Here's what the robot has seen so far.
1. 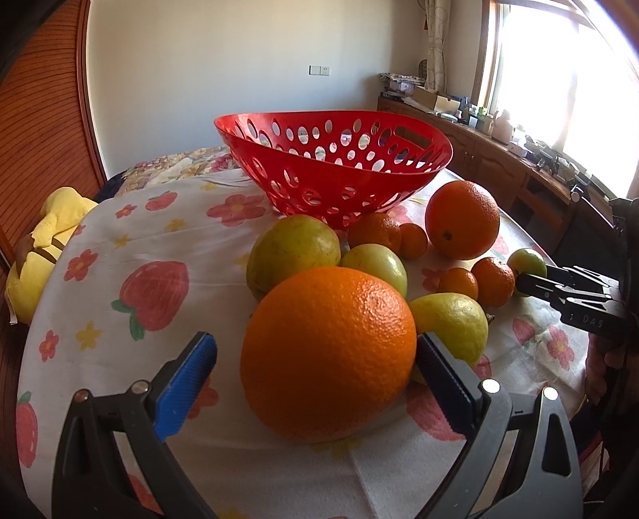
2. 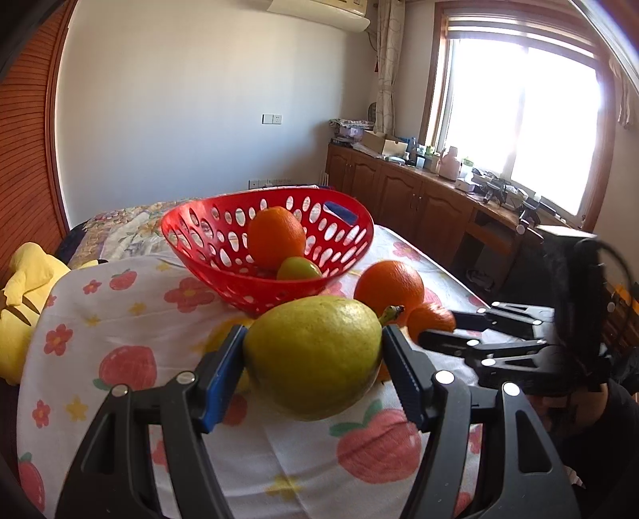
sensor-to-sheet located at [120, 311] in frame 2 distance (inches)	9
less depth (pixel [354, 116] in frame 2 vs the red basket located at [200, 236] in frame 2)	red basket located at [200, 236] in frame 2
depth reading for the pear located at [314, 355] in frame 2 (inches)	3
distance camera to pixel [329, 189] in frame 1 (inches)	7
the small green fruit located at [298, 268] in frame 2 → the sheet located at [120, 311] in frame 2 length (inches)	9
